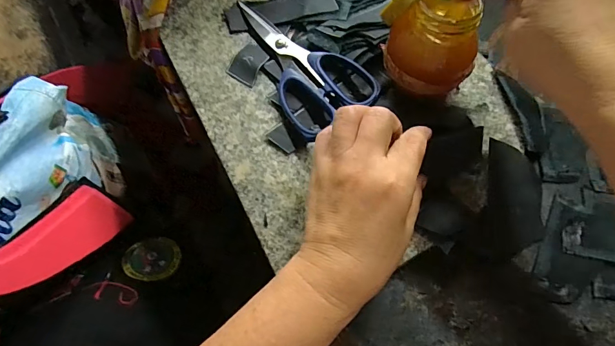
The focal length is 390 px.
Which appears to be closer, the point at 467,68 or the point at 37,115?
the point at 467,68

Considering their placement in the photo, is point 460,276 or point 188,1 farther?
point 188,1

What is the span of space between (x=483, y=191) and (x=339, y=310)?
158 mm

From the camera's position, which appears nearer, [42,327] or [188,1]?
[188,1]

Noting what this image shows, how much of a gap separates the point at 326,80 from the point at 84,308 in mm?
378

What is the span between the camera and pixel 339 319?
24.5cm

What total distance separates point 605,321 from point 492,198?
116 mm

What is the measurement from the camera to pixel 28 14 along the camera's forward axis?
0.775m

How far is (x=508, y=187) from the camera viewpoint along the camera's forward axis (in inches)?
12.55

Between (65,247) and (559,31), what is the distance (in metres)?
0.493

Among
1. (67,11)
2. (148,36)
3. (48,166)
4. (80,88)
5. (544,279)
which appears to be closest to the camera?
(544,279)

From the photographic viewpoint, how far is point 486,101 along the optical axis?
1.166ft

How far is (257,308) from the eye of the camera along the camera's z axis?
25.0 centimetres

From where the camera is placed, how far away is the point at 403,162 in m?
0.250

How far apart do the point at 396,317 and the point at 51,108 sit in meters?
0.448

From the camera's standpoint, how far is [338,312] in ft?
0.803

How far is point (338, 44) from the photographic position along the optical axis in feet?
1.169

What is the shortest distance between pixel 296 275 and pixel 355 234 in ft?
0.149

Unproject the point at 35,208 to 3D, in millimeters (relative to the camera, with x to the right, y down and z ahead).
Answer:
(-293, 37, 438)

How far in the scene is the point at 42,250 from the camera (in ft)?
1.399

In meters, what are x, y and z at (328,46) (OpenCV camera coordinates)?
(0.020, -0.118, 0.359)

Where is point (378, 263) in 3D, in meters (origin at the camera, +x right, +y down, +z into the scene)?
(0.044, 0.055, 0.244)

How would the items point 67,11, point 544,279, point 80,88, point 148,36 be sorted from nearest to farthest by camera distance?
point 544,279 → point 148,36 → point 80,88 → point 67,11
